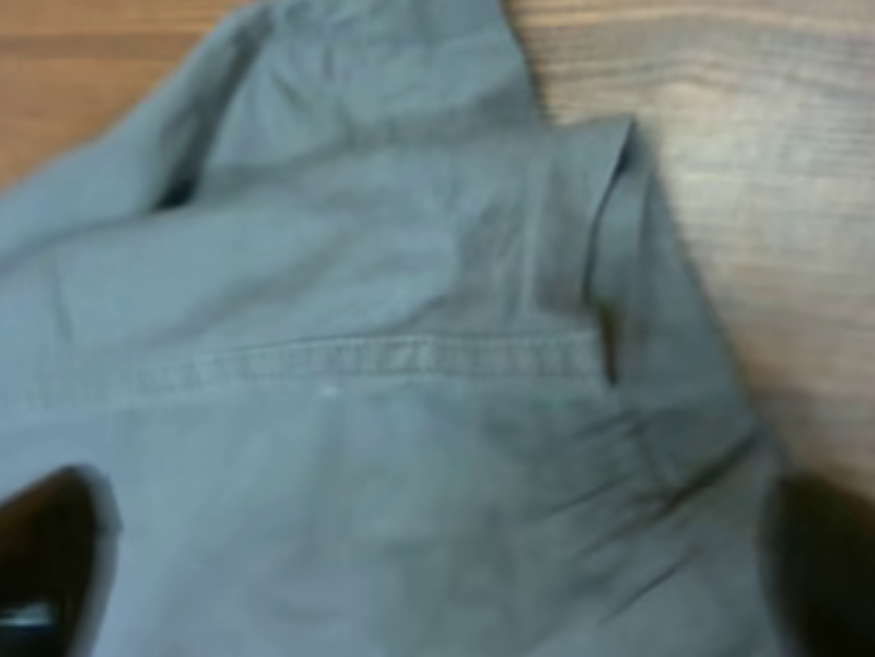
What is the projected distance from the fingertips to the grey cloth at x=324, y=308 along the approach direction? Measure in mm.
That'd be 136 millimeters.
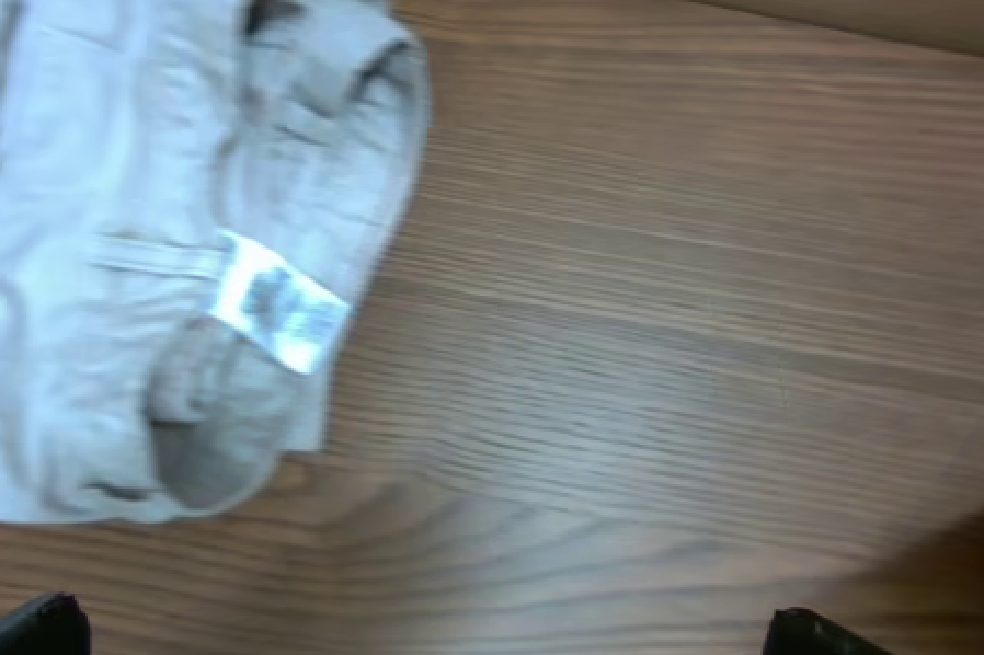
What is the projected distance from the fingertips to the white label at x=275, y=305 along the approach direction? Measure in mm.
That'd be 206 millimeters.
